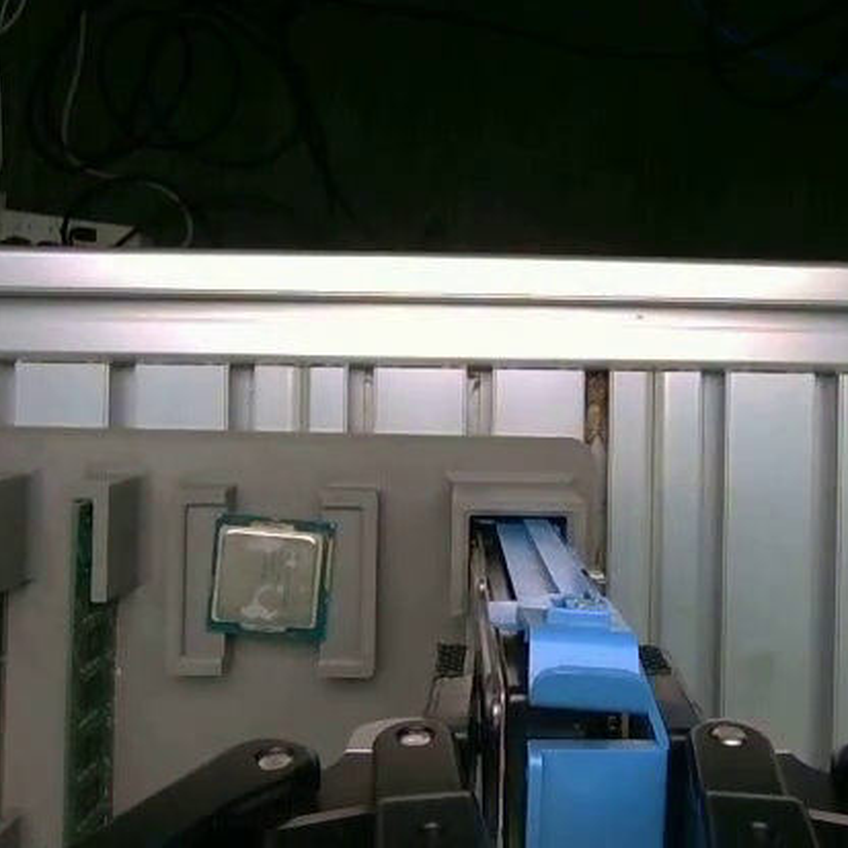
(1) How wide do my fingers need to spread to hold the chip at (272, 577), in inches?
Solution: About 1.4 inches.
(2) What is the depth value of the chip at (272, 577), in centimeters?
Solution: About 24.9 centimeters.
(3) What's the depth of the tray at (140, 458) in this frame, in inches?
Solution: About 10.2 inches.
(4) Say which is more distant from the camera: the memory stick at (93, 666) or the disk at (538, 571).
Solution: The memory stick.
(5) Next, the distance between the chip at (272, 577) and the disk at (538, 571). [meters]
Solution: About 0.107 meters.
